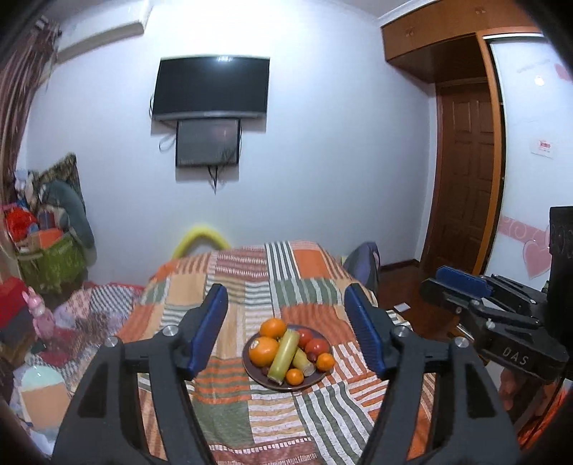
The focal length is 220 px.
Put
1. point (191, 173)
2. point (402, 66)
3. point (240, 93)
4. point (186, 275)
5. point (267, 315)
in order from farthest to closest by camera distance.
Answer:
point (402, 66) → point (191, 173) → point (240, 93) → point (186, 275) → point (267, 315)

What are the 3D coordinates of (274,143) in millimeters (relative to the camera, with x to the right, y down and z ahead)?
(-89, -577, 1377)

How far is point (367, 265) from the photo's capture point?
1.569m

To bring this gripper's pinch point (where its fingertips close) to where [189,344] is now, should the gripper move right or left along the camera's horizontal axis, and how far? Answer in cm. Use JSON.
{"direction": "left", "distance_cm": 4.0}

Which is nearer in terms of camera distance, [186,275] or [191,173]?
[186,275]

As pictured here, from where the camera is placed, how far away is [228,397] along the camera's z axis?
313mm

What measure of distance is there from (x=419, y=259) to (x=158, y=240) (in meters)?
2.486

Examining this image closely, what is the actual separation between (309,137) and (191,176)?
83.9 cm

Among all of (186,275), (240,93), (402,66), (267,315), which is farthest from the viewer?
(402,66)

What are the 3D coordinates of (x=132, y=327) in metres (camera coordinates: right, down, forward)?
(-0.390, 0.243, 0.413)

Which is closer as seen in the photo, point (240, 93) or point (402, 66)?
point (240, 93)

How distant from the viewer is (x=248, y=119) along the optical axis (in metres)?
1.277

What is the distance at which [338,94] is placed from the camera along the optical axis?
1392 millimetres

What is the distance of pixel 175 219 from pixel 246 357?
3.853ft

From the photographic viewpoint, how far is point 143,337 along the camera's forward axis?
0.388m

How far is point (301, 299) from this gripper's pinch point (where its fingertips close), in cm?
51.6

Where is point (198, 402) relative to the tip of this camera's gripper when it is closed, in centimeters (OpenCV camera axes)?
(-16.0, 27.4, 15.1)

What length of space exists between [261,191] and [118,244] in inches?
43.82

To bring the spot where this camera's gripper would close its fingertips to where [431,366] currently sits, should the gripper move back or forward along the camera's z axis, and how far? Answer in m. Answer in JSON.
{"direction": "back", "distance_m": 0.066}

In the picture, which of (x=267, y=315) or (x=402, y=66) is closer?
(x=267, y=315)

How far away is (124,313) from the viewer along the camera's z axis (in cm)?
64.2

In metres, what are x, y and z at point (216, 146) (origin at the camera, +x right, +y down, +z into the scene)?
(-0.426, -0.506, 1.197)

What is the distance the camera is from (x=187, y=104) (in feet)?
3.485

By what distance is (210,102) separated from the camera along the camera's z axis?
110.3 cm

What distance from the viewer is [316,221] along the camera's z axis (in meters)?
1.642

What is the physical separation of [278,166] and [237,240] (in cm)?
57.5

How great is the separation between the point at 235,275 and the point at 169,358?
64.0cm
